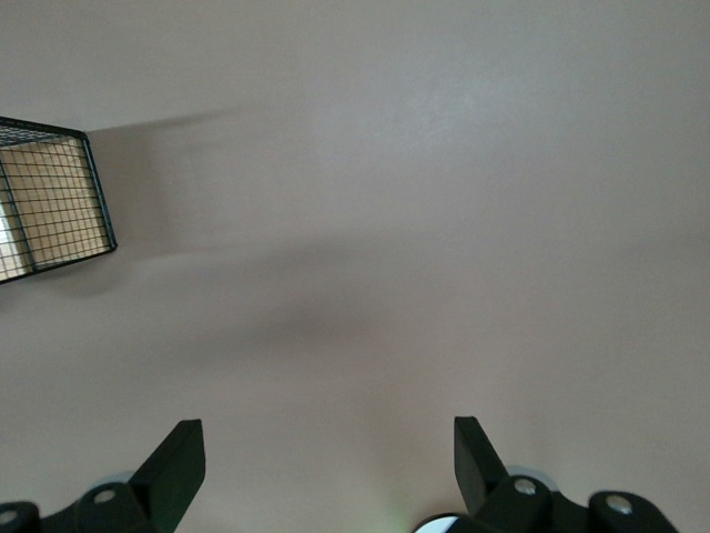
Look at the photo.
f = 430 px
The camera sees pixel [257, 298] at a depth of 593 millimeters.
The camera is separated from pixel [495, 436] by 625 millimeters.
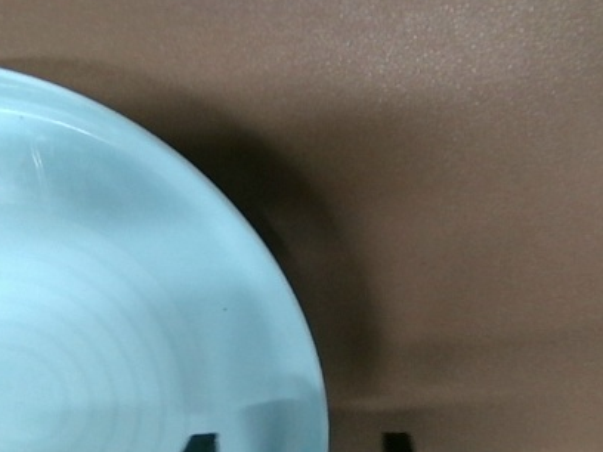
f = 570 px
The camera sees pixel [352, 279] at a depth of 155 millimeters.
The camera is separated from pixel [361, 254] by 153 millimeters.
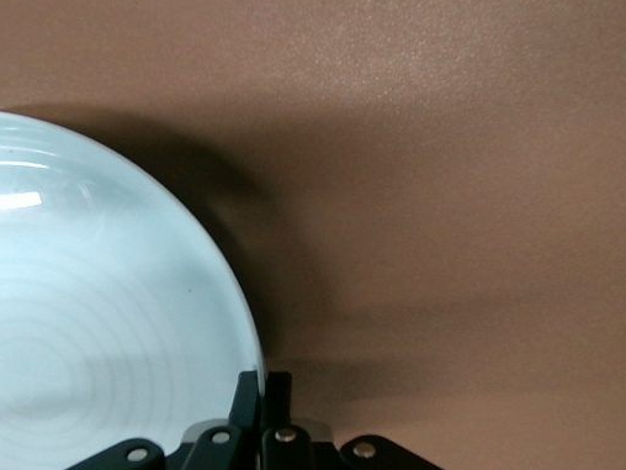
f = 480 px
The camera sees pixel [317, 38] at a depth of 139 millimeters.
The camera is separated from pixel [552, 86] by 142 millimeters.
